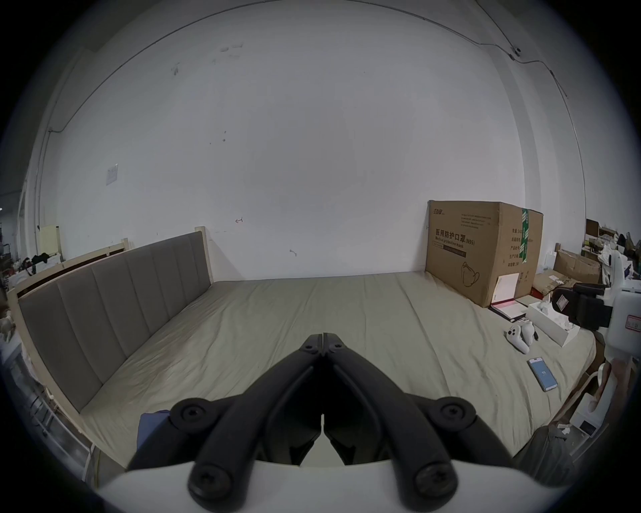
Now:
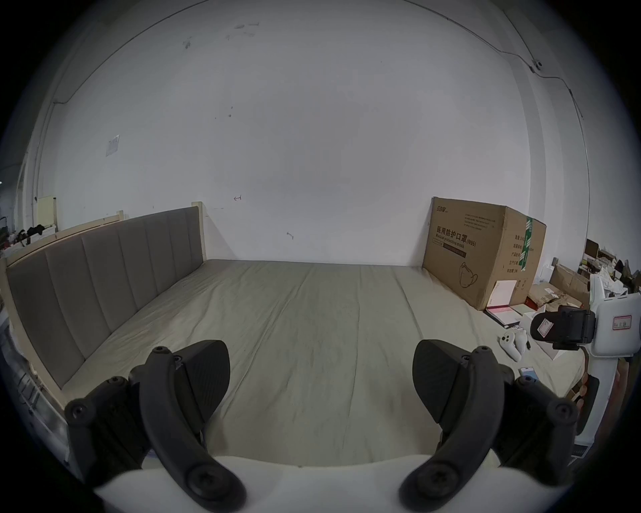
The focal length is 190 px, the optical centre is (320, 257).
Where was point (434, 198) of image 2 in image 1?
[430, 202]
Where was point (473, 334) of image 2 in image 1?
[479, 333]
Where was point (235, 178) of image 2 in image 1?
[235, 201]
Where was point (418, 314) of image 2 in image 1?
[423, 318]
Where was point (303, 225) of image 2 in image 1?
[305, 242]
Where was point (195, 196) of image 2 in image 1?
[197, 220]
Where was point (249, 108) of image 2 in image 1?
[242, 132]
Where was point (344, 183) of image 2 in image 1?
[340, 197]
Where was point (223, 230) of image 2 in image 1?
[227, 252]
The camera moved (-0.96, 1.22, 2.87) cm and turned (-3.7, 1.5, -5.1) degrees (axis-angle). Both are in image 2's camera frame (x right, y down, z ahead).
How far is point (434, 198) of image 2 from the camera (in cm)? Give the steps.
Match in image 1: (430, 202)
Lens distortion: too large to triangulate
Estimated depth ≈ 109.1 cm
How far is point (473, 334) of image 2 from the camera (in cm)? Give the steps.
Match in image 1: (479, 333)
Lens distortion: too large to triangulate
Estimated depth ≈ 50.9 cm
